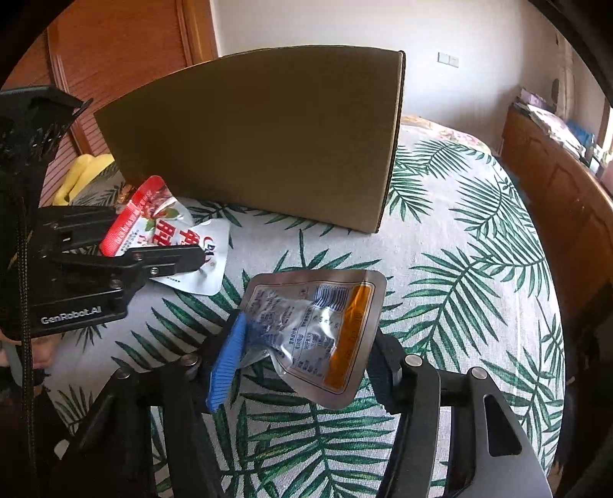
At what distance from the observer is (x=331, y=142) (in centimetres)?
11.9

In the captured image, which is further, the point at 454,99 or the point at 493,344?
the point at 454,99

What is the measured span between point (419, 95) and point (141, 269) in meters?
2.069

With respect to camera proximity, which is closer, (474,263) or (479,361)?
(479,361)

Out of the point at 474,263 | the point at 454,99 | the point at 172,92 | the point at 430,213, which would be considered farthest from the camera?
the point at 454,99

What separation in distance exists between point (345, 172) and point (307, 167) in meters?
0.024

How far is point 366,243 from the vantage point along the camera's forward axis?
0.527 ft

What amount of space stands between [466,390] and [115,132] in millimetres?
320

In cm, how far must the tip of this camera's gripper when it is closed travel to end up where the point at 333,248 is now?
5.5

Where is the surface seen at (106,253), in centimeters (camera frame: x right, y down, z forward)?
(-12.2, 0.0, 11.1)

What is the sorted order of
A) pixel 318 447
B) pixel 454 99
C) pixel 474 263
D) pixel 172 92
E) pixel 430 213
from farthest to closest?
pixel 454 99
pixel 430 213
pixel 474 263
pixel 172 92
pixel 318 447

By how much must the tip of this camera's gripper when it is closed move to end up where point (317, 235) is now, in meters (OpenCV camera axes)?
(0.012, -0.050, 0.039)

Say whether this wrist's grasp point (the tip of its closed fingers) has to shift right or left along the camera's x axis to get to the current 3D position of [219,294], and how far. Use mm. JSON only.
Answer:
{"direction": "left", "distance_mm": 52}

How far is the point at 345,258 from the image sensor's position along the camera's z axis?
153 mm

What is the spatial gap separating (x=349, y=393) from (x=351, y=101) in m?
0.130

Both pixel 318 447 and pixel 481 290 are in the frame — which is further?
pixel 481 290

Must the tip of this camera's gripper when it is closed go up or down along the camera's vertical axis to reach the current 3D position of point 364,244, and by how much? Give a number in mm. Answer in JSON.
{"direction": "up", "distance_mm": 43}

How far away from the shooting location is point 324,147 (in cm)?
12.3

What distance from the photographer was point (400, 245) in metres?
0.157

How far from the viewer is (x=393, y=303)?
12.9 cm

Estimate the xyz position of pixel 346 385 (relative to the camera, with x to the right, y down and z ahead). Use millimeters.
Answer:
(18, 51, 80)

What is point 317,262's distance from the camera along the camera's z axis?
153 millimetres

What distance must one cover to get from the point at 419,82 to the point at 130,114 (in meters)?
1.986

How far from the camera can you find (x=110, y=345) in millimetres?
117

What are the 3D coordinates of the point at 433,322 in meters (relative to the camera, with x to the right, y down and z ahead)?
(0.078, 0.040, 0.118)

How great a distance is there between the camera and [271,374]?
10.9 cm

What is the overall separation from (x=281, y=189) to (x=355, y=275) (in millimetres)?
90
